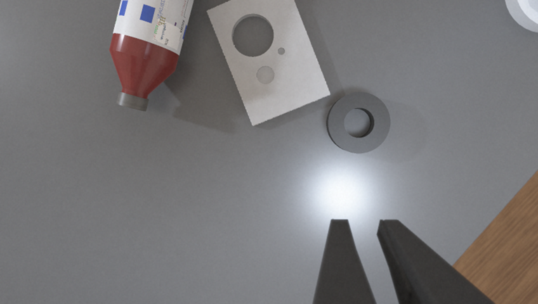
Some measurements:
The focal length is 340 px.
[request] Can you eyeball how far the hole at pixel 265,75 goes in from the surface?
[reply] ~3 millimetres
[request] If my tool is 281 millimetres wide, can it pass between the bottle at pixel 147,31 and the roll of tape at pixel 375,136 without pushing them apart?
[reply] Nope
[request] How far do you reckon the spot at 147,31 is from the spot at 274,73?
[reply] ~134 millimetres
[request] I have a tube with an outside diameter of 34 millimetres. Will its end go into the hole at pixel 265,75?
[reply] Nope
